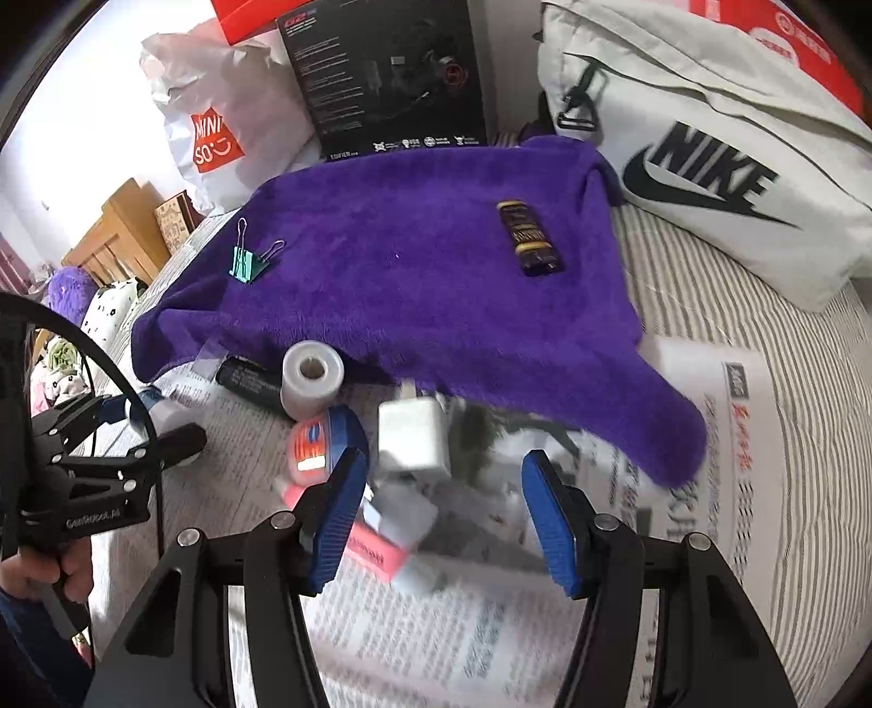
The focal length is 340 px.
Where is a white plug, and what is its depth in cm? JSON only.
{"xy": [411, 438], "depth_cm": 12.5}
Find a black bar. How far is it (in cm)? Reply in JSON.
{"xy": [248, 378], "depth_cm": 17.5}
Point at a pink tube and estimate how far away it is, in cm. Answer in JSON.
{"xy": [376, 553], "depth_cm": 11.5}
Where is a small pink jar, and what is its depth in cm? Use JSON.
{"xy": [313, 446], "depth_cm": 13.5}
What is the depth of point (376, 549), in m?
0.116
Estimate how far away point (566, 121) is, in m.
0.188
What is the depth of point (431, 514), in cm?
11.6
